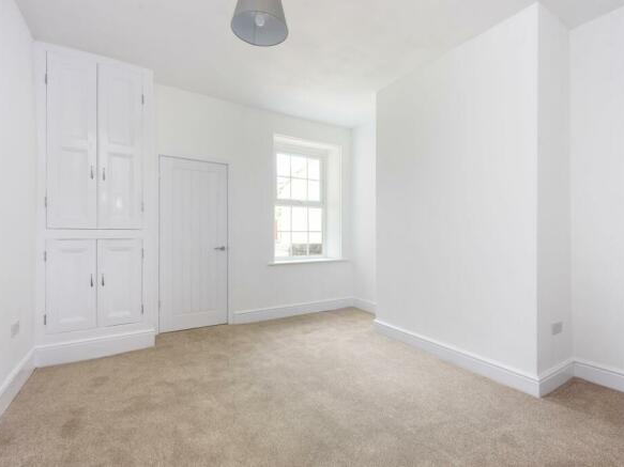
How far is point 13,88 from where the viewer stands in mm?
2368

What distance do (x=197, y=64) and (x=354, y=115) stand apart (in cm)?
223

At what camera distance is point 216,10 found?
97.7 inches

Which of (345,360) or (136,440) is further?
(345,360)

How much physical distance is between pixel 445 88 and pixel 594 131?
1203 mm

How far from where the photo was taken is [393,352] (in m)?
3.23

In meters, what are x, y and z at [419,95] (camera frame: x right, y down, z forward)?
(1.07, -1.38, 3.36)

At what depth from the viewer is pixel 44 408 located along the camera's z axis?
216cm

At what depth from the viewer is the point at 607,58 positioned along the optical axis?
2.52m

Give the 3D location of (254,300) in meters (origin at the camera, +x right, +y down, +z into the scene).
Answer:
(-0.76, 0.88, 4.38)

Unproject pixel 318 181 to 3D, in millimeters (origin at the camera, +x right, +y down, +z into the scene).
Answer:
(101, -824, 5243)

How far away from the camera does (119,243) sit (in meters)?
3.24

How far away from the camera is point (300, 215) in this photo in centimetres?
504

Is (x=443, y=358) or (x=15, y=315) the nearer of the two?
(x=15, y=315)

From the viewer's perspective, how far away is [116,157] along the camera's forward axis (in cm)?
323

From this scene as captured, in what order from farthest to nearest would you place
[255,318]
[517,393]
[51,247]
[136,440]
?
[255,318], [51,247], [517,393], [136,440]

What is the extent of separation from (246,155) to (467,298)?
10.1ft

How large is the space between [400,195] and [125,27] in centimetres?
291

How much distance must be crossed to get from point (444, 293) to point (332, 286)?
2171mm

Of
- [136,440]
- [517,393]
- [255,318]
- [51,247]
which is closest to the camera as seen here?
[136,440]

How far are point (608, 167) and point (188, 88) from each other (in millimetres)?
4043

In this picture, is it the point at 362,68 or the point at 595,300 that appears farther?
the point at 362,68

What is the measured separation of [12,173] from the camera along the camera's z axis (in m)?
2.33
